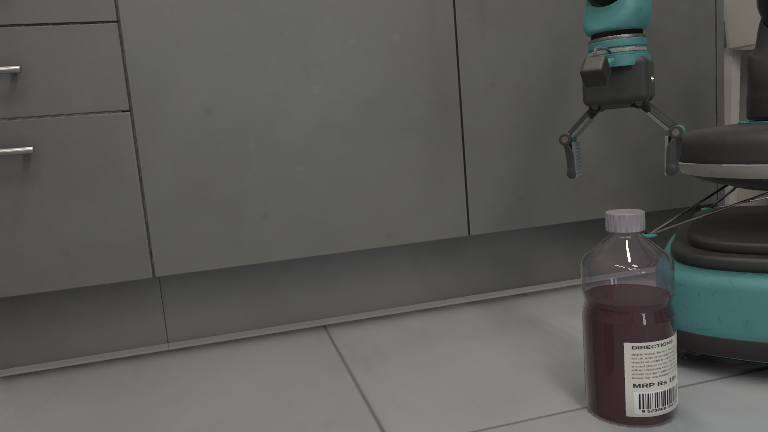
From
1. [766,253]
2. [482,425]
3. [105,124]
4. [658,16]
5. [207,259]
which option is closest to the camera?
[482,425]

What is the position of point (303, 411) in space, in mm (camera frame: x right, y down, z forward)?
(-110, 267, 832)

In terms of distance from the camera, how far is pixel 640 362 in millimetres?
701

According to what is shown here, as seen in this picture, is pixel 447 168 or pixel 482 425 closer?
pixel 482 425

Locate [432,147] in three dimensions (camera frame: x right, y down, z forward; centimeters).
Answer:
(9.2, -13.0, 115.6)

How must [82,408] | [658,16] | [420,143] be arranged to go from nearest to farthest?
[82,408]
[420,143]
[658,16]

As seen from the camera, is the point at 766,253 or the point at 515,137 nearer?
the point at 766,253

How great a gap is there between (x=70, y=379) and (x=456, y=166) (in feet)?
2.549

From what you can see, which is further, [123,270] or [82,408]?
[123,270]

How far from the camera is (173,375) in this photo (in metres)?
1.005

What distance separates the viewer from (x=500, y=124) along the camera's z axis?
1.186 meters

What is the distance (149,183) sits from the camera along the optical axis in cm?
103.5

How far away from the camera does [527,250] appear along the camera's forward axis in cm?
130.4

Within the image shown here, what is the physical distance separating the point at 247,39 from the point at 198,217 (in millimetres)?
319

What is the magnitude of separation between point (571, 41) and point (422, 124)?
349mm

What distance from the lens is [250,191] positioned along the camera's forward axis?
1.079m

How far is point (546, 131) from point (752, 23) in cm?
94.0

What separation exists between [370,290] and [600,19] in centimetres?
70.7

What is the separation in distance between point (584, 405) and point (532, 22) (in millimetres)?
735

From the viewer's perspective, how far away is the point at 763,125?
849 mm

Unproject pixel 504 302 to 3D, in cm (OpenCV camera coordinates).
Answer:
(24.8, 17.8, 125.5)

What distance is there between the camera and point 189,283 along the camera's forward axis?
3.719ft

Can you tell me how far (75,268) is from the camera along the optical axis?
1.021 metres
